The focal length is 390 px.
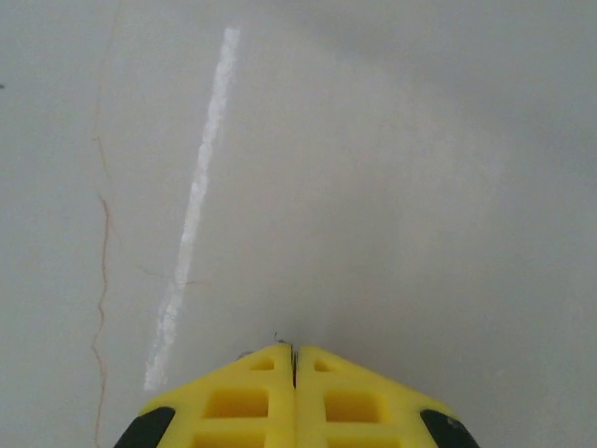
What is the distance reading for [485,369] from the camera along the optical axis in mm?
111

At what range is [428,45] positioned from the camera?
112mm

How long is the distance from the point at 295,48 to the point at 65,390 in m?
0.13

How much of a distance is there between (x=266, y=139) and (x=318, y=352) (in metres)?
0.06

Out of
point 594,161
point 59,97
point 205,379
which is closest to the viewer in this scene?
point 205,379

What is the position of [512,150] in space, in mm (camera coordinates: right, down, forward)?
(59, -21, 109)

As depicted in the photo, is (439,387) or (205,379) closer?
(205,379)

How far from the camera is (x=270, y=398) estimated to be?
6.8cm

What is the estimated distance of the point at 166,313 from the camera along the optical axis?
123 mm

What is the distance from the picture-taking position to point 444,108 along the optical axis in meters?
0.11

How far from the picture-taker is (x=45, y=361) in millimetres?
128

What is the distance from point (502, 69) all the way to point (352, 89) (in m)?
0.04

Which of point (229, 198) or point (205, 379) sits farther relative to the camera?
point (229, 198)

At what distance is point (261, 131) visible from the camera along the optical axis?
118mm

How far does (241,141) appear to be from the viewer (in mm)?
119

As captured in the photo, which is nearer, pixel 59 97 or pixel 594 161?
pixel 594 161

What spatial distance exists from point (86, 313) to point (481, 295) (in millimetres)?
123

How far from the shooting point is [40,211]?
0.13 m

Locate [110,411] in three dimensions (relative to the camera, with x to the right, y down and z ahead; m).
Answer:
(-0.062, 0.062, 0.125)

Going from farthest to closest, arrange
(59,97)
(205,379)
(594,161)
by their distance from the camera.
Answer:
(59,97) → (594,161) → (205,379)

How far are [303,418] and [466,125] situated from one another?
3.53 inches

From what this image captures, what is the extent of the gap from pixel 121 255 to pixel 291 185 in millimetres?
60

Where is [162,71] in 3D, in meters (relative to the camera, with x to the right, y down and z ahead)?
(-0.043, -0.048, 0.122)
